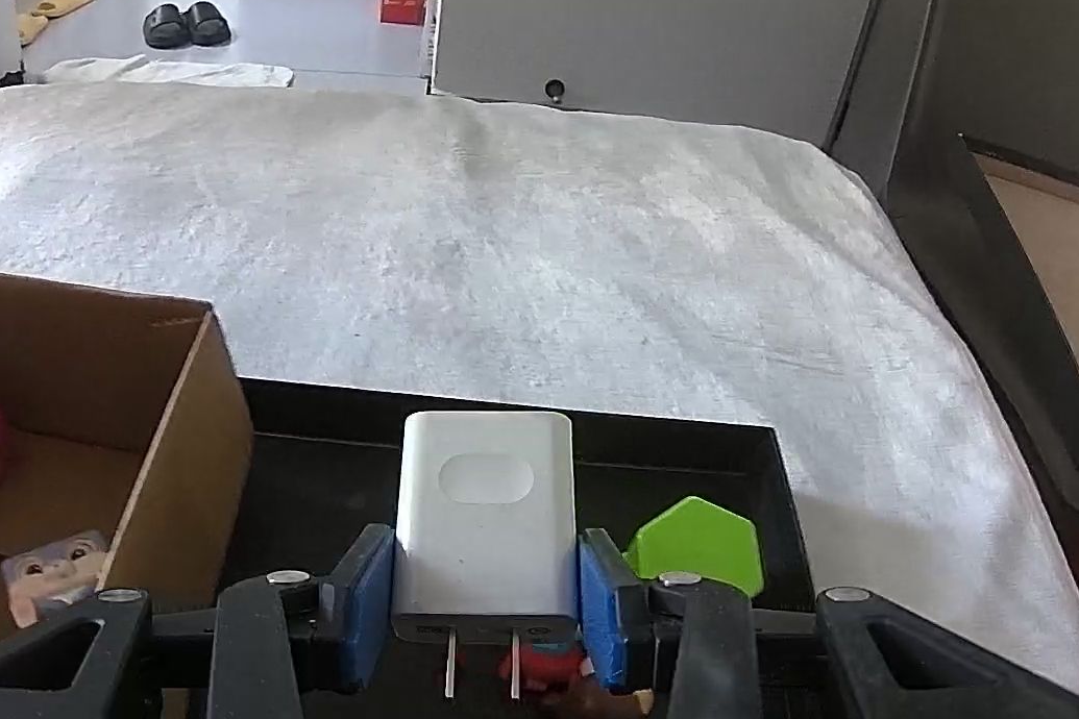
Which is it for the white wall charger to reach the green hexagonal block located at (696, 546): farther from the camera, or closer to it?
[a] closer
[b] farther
b
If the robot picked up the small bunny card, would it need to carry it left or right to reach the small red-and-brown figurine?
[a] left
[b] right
b
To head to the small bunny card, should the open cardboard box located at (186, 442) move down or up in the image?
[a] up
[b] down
b
